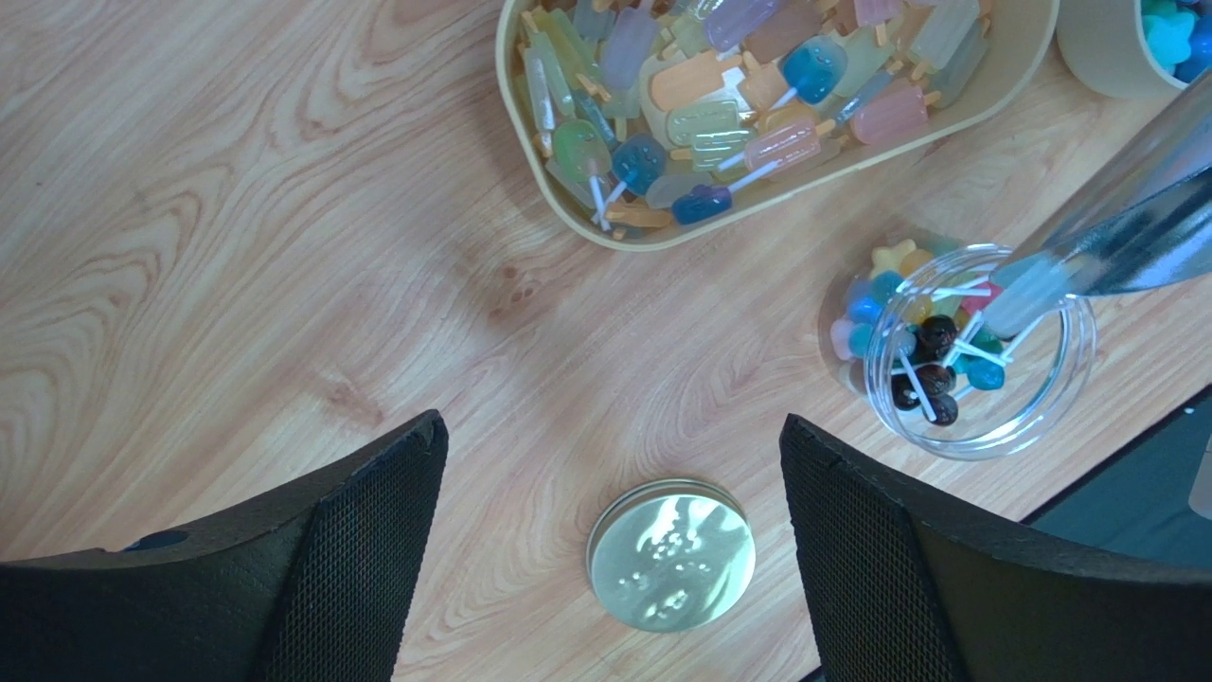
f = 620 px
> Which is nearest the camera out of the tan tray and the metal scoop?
metal scoop
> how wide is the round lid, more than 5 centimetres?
Yes.
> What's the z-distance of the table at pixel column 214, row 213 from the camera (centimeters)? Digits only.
24
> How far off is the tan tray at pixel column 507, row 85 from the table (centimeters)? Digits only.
13
